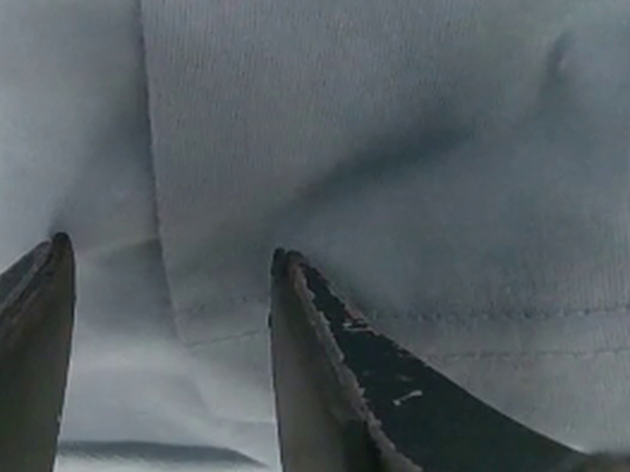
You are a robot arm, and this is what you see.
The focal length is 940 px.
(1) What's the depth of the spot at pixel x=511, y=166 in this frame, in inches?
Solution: 6in
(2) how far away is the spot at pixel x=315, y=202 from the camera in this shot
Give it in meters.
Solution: 0.15m
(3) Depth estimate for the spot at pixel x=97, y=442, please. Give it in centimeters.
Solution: 19cm
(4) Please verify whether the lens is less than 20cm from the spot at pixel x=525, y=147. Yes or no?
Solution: Yes
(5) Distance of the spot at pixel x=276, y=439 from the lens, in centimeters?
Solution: 19cm
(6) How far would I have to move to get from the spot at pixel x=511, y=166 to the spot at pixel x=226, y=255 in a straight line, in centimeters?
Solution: 5cm
